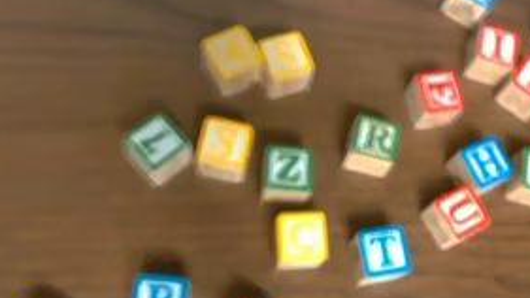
Prompt: Turn the image a quarter turn counterclockwise. Which of the yellow cube near (302, 251) or the yellow block near (287, 49) would then be further right?
A. the yellow cube
B. the yellow block
Response: A

Prompt: Taking the top-left corner as the origin, which would have the maximum y pixel coordinate, the yellow block near (287, 49) or the yellow cube near (302, 251)?
A. the yellow cube
B. the yellow block
Response: A

